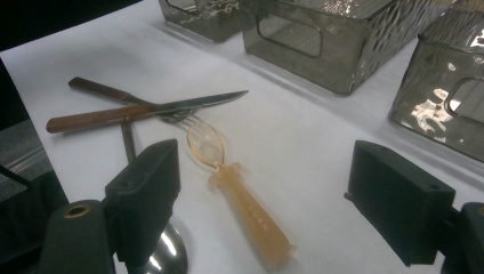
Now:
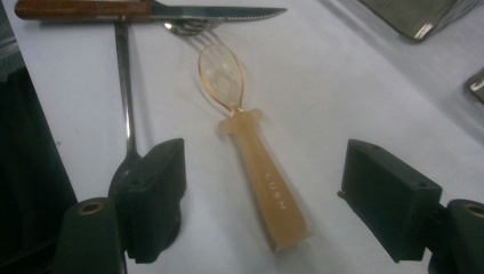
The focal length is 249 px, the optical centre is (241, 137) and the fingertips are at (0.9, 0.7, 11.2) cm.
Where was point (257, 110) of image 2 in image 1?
[236, 163]
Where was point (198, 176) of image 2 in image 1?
[198, 224]
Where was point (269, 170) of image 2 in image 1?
[251, 204]
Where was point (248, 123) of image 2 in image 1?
[231, 174]
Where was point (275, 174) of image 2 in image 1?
[256, 206]
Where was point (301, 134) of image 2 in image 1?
[275, 175]
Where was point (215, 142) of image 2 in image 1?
[207, 194]
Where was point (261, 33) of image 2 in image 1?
[232, 110]
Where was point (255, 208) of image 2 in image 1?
[246, 238]
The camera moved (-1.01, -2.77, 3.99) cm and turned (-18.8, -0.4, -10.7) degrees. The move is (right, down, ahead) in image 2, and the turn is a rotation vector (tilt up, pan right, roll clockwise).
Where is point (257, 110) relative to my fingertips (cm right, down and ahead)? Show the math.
In image 1: (236, 163)
Lens distortion: small
Corrected for the turn = (236, 163) rotated by (18.8, 0.4, 10.7) degrees = (241, 79)
Disparity in y = 79 - 110 = -31 px
Pixels from centre = 79 - 137 = -58 px
Depth = (focal length · move down - pixels from centre · move ahead) / disparity = (249 · (-2.77) - (-58) · 3.99) / (-31) = (-689.73 - (-231.42)) / (-31) = -458.31 / (-31) = 14.8 cm
Right of the camera = (x - centre x) · depth / focal length = (257 - 241) · 14.8 / 249 = 1.0 cm
Down from the camera = (y - centre y) · depth / focal length = (110 - 137) · 14.8 / 249 = -1.6 cm
From the fingertips = (right, down, depth) - fingertips = (1.0, -1.6, 14.8) - (0.9, 0.7, 11.2) = (0.1, -2.3, 3.6) cm
If I closed now, would that point be between the fingertips? no
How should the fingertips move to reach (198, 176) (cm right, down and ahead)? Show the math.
In image 1: (198, 224)
Lens distortion: small
Corrected for the turn = (198, 224) rotated by (18.8, 0.4, 10.7) degrees = (195, 131)
Disparity in y = 131 - 176 = -45 px
Pixels from centre = 131 - 137 = -6 px
Depth = (focal length · move down - pixels from centre · move ahead) / disparity = (249 · (-2.77) - (-6) · 3.99) / (-45) = (-689.73 - (-23.94)) / (-45) = -665.79 / (-45) = 14.8 cm
Right of the camera = (x - centre x) · depth / focal length = (198 - 241) · 14.8 / 249 = -2.6 cm
Down from the camera = (y - centre y) · depth / focal length = (176 - 137) · 14.8 / 249 = 2.3 cm
From the fingertips = (right, down, depth) - fingertips = (-2.6, 2.3, 14.8) - (0.9, 0.7, 11.2) = (-3.5, 1.6, 3.6) cm
If I closed now, would that point be between the fingertips? no
